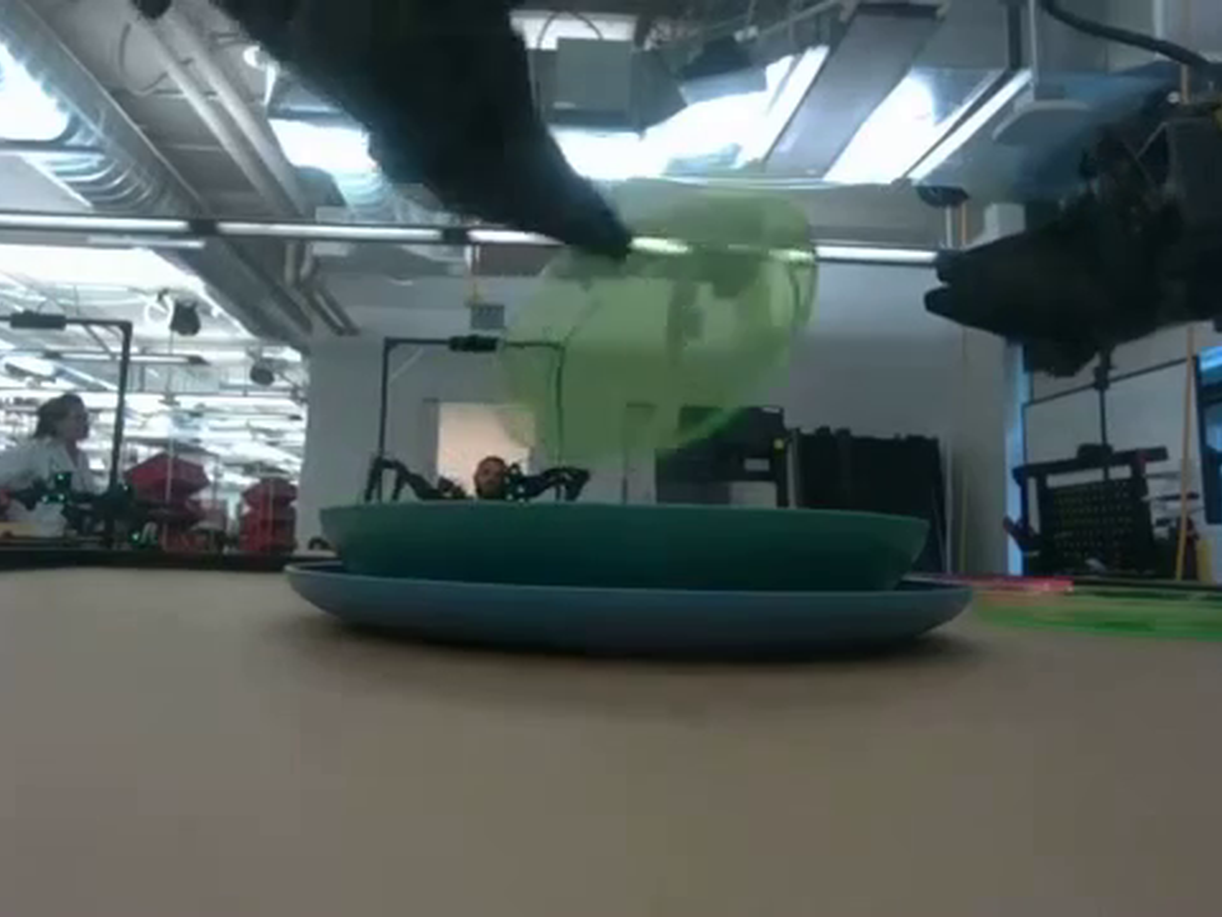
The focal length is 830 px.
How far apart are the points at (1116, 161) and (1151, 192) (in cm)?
3.9
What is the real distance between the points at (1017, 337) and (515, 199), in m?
0.316
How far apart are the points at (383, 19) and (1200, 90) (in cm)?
39.7
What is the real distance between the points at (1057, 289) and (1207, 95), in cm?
11.2
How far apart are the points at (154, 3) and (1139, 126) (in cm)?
45.5
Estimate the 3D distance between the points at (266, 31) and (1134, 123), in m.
0.409
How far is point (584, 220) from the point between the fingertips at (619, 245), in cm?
1.7
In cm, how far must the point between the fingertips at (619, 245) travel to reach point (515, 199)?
4.2
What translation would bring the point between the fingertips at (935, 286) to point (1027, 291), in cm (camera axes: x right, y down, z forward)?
2.8, 1.0, -3.6
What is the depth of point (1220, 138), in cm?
33.5
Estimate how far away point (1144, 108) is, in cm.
41.0
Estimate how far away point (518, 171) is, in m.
0.290
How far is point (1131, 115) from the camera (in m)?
0.413
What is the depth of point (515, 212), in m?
0.291
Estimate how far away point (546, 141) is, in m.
0.285
